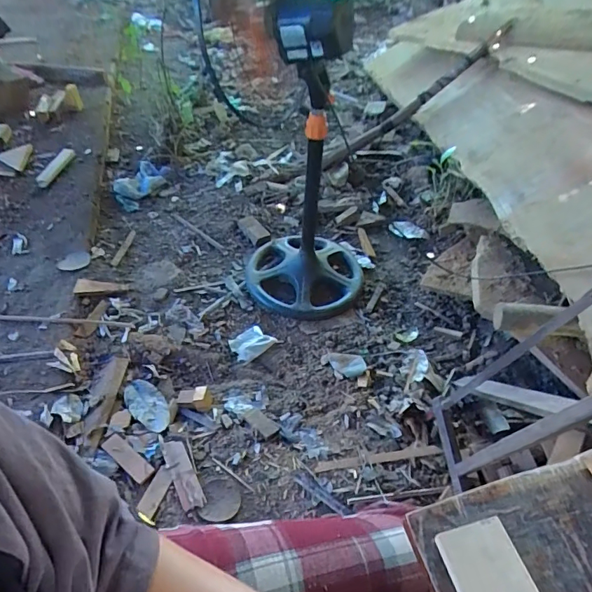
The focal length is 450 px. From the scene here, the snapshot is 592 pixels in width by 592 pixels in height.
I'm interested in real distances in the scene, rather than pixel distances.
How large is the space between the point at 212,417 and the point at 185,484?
18.1cm

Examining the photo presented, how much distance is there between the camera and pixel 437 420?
1.113 m

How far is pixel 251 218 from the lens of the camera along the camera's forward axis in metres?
1.818

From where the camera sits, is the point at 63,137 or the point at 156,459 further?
the point at 63,137

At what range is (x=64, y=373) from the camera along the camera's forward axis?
1225 mm

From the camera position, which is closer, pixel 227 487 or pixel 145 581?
pixel 145 581

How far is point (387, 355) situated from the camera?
4.308 feet

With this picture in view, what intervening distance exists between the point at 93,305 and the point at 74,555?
1.239m

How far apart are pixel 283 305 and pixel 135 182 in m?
0.977

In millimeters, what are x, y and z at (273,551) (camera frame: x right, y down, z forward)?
(-21, 246, 423)

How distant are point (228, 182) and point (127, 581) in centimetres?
182.8

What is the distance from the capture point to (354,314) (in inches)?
56.40

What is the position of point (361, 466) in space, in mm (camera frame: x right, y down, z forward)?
(156, 408, 1055)

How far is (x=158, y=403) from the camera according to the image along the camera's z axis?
47.00 inches

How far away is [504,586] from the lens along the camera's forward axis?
0.944ft

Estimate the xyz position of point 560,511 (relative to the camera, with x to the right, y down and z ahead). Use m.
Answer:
(0.200, 0.163, 0.327)

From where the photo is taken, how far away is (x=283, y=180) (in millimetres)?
2001

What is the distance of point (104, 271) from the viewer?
152.9 centimetres

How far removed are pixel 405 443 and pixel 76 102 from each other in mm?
2122

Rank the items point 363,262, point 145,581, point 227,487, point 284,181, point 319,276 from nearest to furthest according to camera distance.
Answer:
point 145,581
point 227,487
point 319,276
point 363,262
point 284,181

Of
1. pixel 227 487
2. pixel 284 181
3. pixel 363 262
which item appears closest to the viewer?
pixel 227 487

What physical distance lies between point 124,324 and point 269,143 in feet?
4.714

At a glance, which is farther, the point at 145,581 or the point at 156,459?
the point at 156,459
